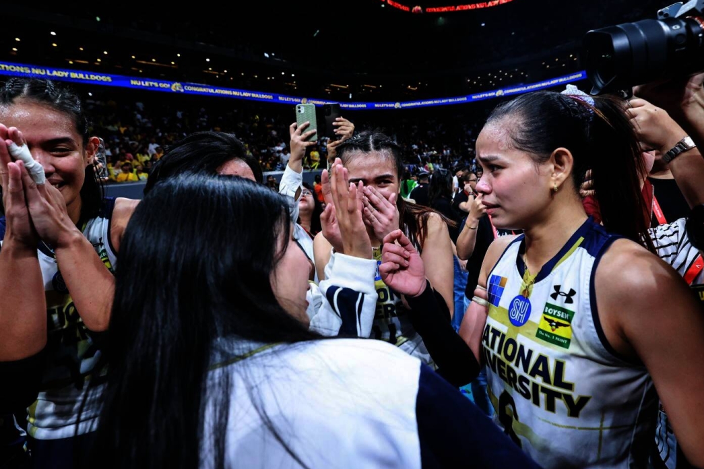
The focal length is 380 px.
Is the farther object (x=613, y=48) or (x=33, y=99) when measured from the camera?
(x=33, y=99)

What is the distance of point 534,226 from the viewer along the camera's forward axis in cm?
138

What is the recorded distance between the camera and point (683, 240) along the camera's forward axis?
1554mm

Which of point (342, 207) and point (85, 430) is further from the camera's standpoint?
point (342, 207)

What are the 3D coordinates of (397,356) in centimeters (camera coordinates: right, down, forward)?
(8, 21, 66)

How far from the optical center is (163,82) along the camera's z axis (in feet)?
47.6

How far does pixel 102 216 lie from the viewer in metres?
1.47

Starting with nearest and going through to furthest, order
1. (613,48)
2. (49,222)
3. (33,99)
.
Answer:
(613,48), (49,222), (33,99)

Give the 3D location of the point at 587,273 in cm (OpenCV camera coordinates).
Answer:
(69, 12, 117)

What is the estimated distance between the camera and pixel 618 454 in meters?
1.19

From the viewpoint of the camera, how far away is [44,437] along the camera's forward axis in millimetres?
1278

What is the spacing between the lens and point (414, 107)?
26.0m

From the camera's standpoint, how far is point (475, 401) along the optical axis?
2.95m

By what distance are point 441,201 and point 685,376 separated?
15.5ft

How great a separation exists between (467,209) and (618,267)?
3578 mm

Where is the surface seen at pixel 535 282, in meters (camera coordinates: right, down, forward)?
(0.62, 0.16, 1.33)

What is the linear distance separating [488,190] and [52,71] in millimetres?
15078

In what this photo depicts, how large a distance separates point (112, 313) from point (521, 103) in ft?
4.71

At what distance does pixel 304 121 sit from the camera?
266 centimetres

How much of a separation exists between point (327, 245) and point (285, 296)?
4.35 feet

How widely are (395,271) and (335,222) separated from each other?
0.49 metres

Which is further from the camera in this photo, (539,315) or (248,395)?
(539,315)

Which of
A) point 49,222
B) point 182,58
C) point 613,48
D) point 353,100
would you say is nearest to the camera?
point 613,48
